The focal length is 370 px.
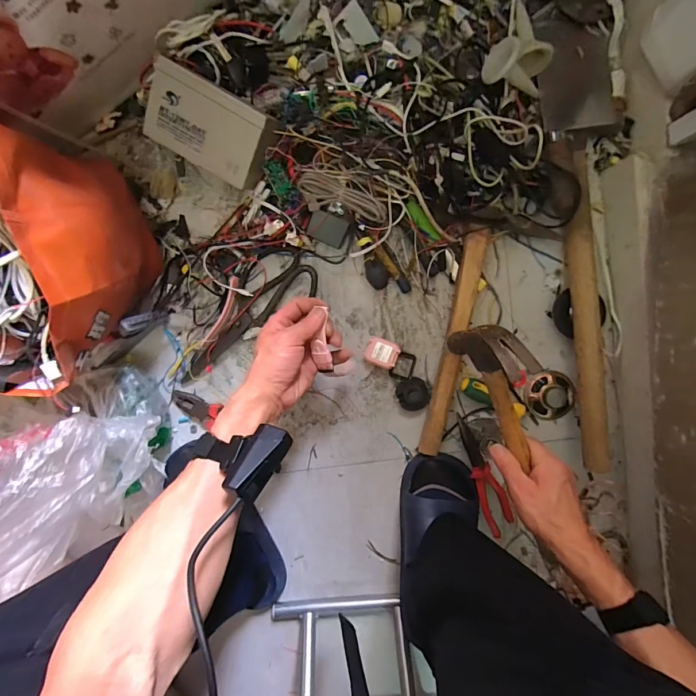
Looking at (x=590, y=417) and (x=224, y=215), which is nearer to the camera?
(x=590, y=417)

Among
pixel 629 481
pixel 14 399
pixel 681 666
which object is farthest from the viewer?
pixel 629 481

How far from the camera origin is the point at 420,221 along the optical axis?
1.760 feet

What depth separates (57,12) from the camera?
383 millimetres

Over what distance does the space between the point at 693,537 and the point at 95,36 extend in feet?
2.855

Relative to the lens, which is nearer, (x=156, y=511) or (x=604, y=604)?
(x=156, y=511)

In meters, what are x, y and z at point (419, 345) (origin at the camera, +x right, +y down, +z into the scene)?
(0.108, -0.004, 0.564)

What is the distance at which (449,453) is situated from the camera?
57.2 cm

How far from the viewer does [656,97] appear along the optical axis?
18.64 inches

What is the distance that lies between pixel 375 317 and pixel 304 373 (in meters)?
0.170

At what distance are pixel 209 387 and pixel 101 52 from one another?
446 mm

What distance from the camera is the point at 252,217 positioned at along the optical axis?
0.519m

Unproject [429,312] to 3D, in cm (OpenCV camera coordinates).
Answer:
(12.3, -5.3, 56.1)

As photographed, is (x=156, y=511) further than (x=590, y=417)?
No

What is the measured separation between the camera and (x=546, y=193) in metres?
0.520

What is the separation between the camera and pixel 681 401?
1.332 ft

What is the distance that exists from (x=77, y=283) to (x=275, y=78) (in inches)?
14.50

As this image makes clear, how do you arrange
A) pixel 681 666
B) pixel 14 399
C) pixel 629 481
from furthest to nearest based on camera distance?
1. pixel 629 481
2. pixel 14 399
3. pixel 681 666

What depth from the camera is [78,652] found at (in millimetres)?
250

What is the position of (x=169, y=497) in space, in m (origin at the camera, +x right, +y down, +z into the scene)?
(-0.155, 0.130, 0.325)

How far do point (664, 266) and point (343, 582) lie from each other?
2.052ft

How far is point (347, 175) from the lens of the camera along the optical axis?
50.3 centimetres

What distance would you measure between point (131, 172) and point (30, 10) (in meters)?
0.206
